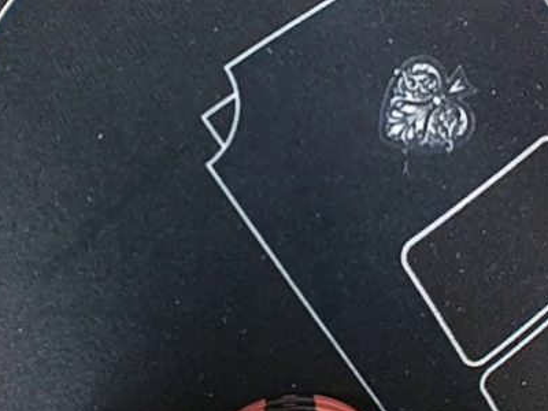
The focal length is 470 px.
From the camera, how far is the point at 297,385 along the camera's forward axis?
0.092 meters

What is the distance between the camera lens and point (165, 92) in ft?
0.295

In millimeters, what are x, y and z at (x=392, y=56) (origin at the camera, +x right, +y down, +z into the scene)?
(24, -30, 89)

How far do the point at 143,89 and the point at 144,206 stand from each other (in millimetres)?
24

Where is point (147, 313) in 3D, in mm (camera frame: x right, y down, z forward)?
(-26, 22, 91)

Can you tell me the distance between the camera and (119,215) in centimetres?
9.1

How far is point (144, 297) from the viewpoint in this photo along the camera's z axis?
91 millimetres

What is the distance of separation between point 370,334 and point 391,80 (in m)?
0.052

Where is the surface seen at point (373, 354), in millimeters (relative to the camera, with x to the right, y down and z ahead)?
(20, 31, 91)

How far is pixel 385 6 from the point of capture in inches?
3.51

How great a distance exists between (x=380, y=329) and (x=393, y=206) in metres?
0.025

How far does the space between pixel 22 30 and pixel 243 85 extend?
5.3 cm

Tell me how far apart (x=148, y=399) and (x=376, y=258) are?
5.7cm

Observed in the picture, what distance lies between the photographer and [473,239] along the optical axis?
91 mm

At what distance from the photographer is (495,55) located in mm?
89

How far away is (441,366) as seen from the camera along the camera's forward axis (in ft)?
0.300

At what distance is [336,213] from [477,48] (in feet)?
0.155

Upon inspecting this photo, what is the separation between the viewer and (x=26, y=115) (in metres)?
0.090
